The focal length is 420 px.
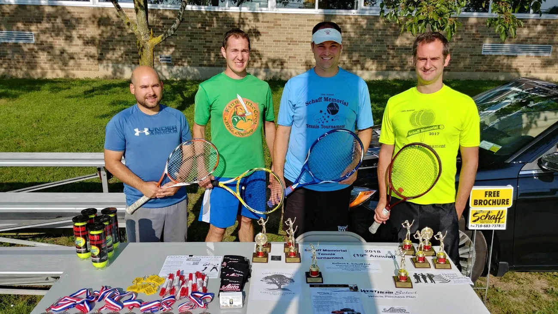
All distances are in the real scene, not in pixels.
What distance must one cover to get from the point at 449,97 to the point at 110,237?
8.54ft

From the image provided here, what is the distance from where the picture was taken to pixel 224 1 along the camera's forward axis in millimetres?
14102

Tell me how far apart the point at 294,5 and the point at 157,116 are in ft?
38.4

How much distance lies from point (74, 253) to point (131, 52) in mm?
11900

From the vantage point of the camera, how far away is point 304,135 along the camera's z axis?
3482 mm

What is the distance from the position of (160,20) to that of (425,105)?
12.7 metres

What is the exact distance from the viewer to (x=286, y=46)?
14195 millimetres

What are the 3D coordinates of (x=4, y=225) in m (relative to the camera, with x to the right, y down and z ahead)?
(-3.15, 0.78, 4.78)

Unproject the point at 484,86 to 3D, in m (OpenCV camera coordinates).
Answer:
(6.58, -2.27, 13.31)

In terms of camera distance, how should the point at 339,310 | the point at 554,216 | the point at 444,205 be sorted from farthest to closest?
the point at 554,216
the point at 444,205
the point at 339,310

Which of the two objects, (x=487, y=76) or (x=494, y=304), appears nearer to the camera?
(x=494, y=304)

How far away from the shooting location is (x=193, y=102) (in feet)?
36.8

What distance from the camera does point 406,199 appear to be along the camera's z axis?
3129mm

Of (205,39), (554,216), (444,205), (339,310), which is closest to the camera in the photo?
(339,310)

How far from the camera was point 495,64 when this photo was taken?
14.6 meters

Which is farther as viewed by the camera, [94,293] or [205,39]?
[205,39]

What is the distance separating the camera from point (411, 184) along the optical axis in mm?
3188

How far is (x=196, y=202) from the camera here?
237 inches

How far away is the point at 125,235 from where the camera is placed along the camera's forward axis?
17.2ft

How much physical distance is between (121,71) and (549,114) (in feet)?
43.5

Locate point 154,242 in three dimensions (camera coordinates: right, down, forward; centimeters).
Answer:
(-106, 72, 353)

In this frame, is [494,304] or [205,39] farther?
[205,39]

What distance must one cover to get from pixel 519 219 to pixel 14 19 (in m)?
15.8
